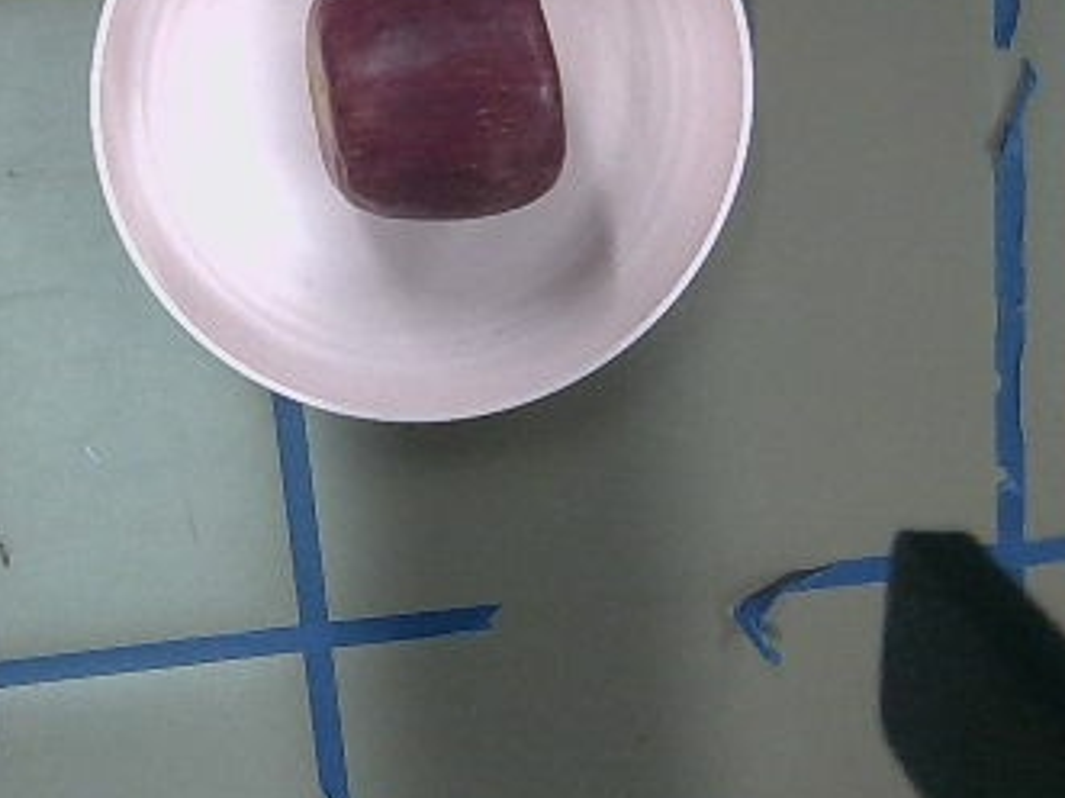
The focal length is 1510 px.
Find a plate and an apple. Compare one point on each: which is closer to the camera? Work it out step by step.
Plate: at (365, 313), depth ≈ 47.2 cm
Apple: at (435, 72), depth ≈ 38.0 cm
Depths: 38.0 < 47.2
Closer: apple
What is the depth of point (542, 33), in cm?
38.7
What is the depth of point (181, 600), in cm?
50.3
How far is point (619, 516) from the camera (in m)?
0.50
